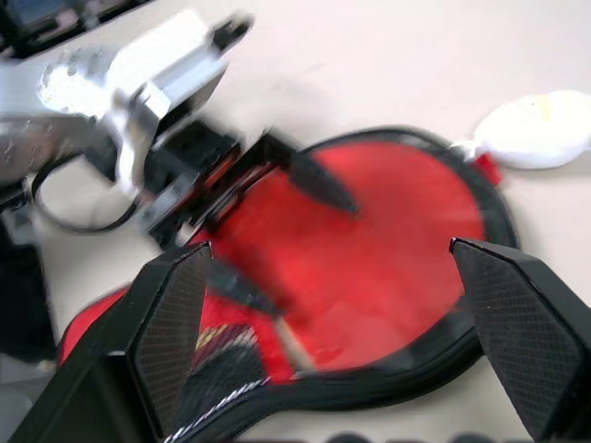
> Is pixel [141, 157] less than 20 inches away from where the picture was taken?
Yes.
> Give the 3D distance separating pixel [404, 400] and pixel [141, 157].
About 6.8 inches.
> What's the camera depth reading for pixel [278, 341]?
About 7.5 inches.
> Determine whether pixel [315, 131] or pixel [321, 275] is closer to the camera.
Pixel [321, 275].
